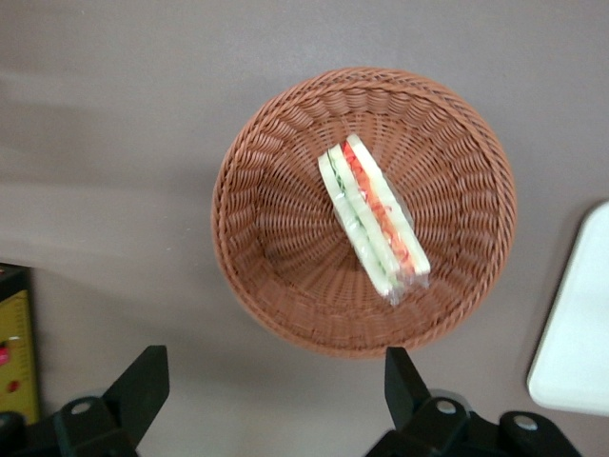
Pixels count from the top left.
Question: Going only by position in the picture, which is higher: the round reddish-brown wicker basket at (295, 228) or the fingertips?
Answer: the round reddish-brown wicker basket at (295, 228)

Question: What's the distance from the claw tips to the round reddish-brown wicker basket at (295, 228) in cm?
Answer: 24.8cm

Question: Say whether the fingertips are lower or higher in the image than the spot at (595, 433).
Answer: higher

